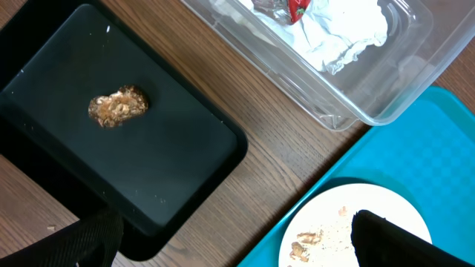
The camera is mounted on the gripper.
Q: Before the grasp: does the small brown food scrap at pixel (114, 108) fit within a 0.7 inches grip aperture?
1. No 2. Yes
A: 1
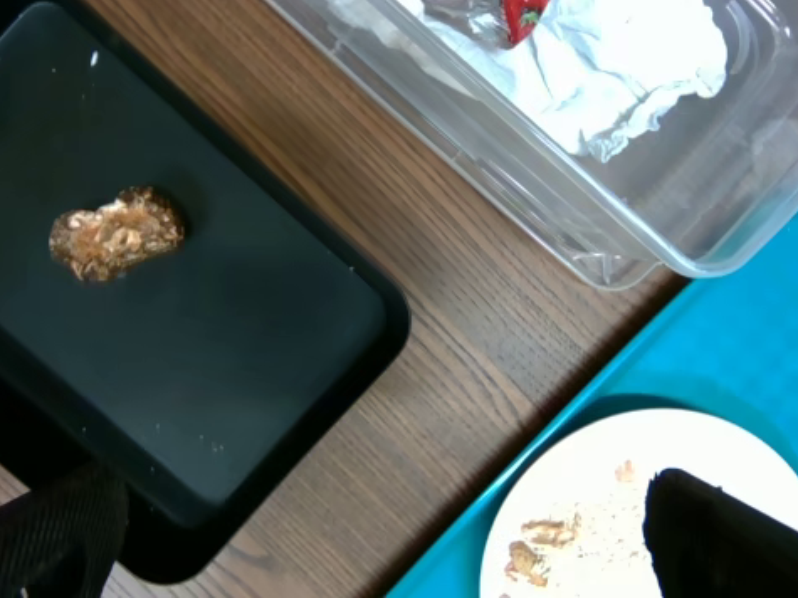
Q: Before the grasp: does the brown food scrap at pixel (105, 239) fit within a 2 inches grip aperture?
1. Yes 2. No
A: 1
